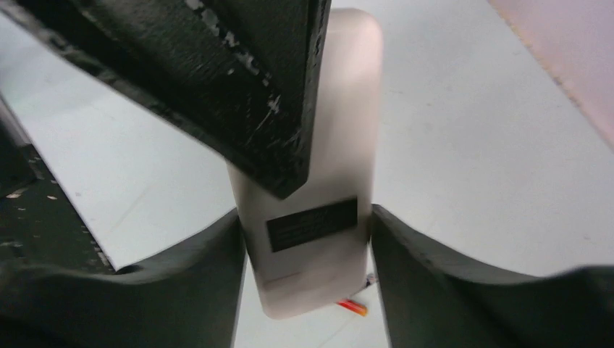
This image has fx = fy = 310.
Are my fingertips within 50mm of the small black label?
A: No B: Yes
Answer: B
